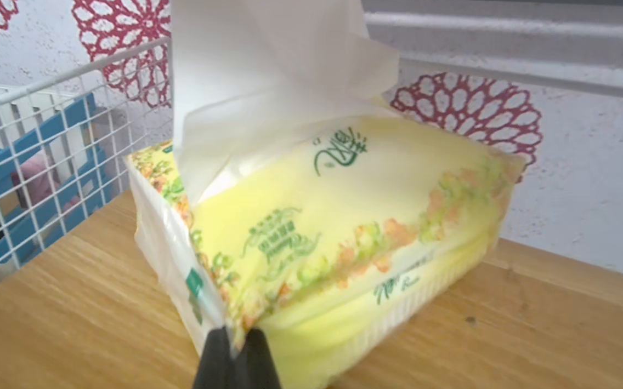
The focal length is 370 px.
Of the spot at pixel (428, 8) and the spot at pixel (492, 276), the one with the larger depth is the spot at pixel (428, 8).
From where the picture was taken, the spot at pixel (433, 33) is about 15.4 inches away.
As the crow flies, the spot at pixel (505, 32) to the spot at pixel (165, 171) is 14.9 inches.
The distance of the spot at pixel (433, 33) from the spot at pixel (428, 8) is about 0.9 inches.
Looking at the spot at pixel (505, 32) and the spot at pixel (158, 330), the camera sits closer to the spot at pixel (158, 330).
The spot at pixel (165, 171) lies at roughly 5.1 inches from the camera.
